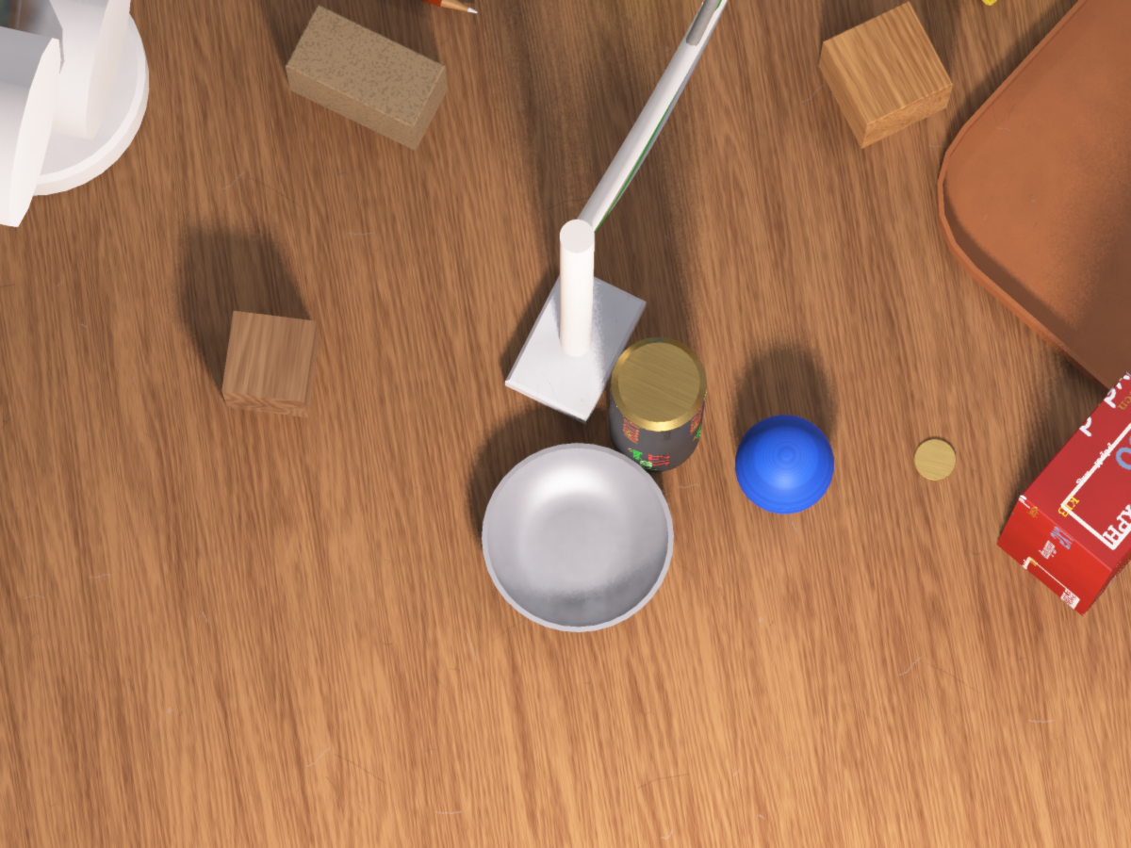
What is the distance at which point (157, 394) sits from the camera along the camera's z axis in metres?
2.956

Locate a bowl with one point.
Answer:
(578, 537)

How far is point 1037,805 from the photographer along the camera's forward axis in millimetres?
2910

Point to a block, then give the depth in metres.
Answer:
(885, 73), 2.935 metres

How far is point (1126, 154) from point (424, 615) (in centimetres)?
48.9

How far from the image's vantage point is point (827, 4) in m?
3.001

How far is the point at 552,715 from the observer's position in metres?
2.920

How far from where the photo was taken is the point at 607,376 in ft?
9.659

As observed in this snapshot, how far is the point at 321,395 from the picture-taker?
2956 mm

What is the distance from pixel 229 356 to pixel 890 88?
40.8 cm

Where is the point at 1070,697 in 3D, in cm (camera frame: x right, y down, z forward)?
(28.8, 15.6, 292.2)

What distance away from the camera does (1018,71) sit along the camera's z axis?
2.978 metres

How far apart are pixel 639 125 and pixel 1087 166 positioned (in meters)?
0.350

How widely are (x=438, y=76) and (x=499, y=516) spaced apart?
255 millimetres

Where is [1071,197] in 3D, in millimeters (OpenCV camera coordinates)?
(294, -132, 2975)

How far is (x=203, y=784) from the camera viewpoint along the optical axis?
9.555 feet
